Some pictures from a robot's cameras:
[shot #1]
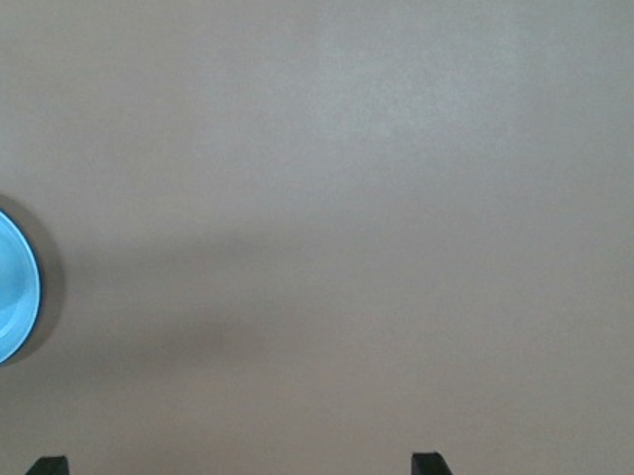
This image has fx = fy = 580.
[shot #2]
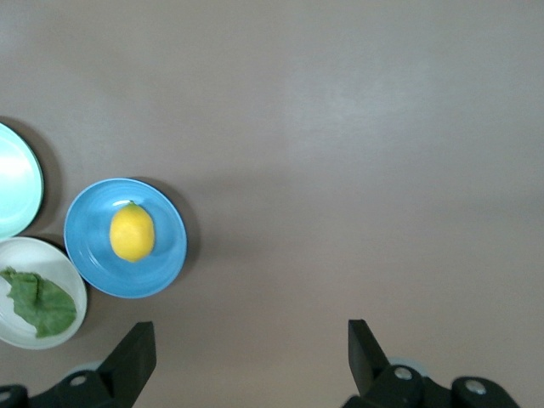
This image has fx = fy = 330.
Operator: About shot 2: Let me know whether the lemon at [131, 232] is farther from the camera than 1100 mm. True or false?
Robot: false
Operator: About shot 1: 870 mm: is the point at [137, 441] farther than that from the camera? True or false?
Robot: false
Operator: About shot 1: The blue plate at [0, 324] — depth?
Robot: 595 mm, roughly.
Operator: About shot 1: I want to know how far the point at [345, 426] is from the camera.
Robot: About 634 mm from the camera.
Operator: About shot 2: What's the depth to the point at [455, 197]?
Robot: It's roughly 512 mm from the lens.
